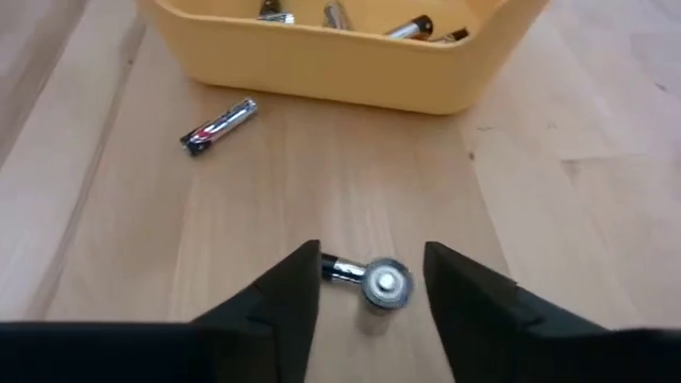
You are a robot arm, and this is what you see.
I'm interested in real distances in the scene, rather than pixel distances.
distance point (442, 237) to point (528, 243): 1.5 in
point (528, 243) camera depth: 5.9 in
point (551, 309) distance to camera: 2.5 in
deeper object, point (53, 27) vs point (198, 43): point (53, 27)
